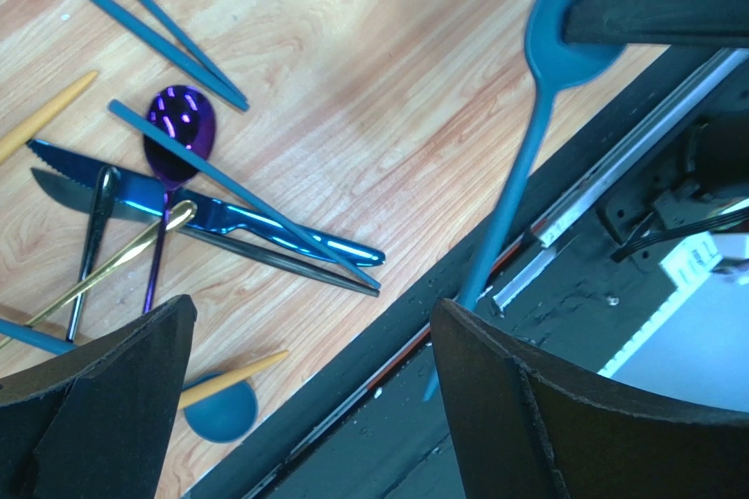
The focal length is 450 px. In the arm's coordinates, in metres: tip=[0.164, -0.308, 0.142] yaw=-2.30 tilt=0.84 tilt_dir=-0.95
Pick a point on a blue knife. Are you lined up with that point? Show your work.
Blue knife: at (222, 217)
Going straight down, the gripper lands at: (262, 271)
Offset right in the picture ≈ -0.024 m
Offset up in the picture ≈ 0.032 m
Picture right, in the arm's axes = (cos(yaw), sin(yaw)) = (cos(-2.30), sin(-2.30)) = (-0.666, -0.746)
Picture up, in the arm's axes = (-sin(yaw), cos(yaw)) = (0.746, -0.666)
Move = offset right · picture right + offset up · picture up = -0.024 · (-0.666, -0.746) + 0.032 · (0.746, -0.666) = (0.040, -0.003) m
Target = tip + move = (0.164, -0.308) + (0.040, -0.003) = (0.204, -0.311) m
Distance to move = √(0.040² + (-0.003)²) = 0.040 m
Lined up (within 0.02 m)? 0.040 ≥ 0.02, so no
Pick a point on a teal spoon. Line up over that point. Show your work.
Teal spoon: at (565, 64)
Going straight down, the gripper lands at: (262, 271)
Offset right in the picture ≈ 0.099 m
Offset up in the picture ≈ 0.089 m
Picture right, in the arm's axes = (cos(yaw), sin(yaw)) = (cos(-2.30), sin(-2.30)) = (-0.666, -0.746)
Picture up, in the arm's axes = (-sin(yaw), cos(yaw)) = (0.746, -0.666)
Move = offset right · picture right + offset up · picture up = 0.099 · (-0.666, -0.746) + 0.089 · (0.746, -0.666) = (0.000, -0.133) m
Target = tip + move = (0.164, -0.308) + (0.000, -0.133) = (0.164, -0.441) m
Distance to move = √(0.000² + (-0.133)²) = 0.133 m
Lined up before moving (within 0.02 m)? 0.133 ≥ 0.02, so no
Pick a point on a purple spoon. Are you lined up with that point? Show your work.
Purple spoon: at (179, 113)
Going straight down, the gripper lands at: (262, 271)
Offset right in the picture ≈ -0.047 m
Offset up in the picture ≈ 0.089 m
Picture right, in the arm's axes = (cos(yaw), sin(yaw)) = (cos(-2.30), sin(-2.30)) = (-0.666, -0.746)
Picture up, in the arm's axes = (-sin(yaw), cos(yaw)) = (0.746, -0.666)
Move = offset right · picture right + offset up · picture up = -0.047 · (-0.666, -0.746) + 0.089 · (0.746, -0.666) = (0.098, -0.024) m
Target = tip + move = (0.164, -0.308) + (0.098, -0.024) = (0.262, -0.332) m
Distance to move = √(0.098² + (-0.024)²) = 0.101 m
Lined up (within 0.02 m)? 0.101 ≥ 0.02, so no
